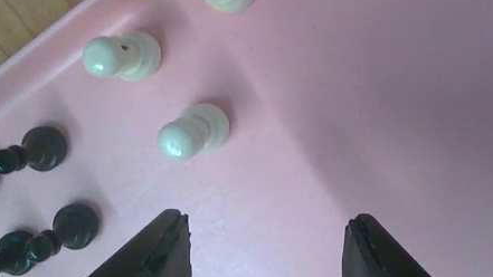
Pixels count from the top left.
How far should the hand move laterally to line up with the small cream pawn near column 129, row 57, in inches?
1.6 inches left
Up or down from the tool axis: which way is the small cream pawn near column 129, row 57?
up
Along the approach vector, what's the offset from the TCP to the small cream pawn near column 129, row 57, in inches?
1.8 inches
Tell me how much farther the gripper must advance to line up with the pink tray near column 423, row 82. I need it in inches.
1.8 inches
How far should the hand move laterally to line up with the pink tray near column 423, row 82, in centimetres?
4.4 centimetres right
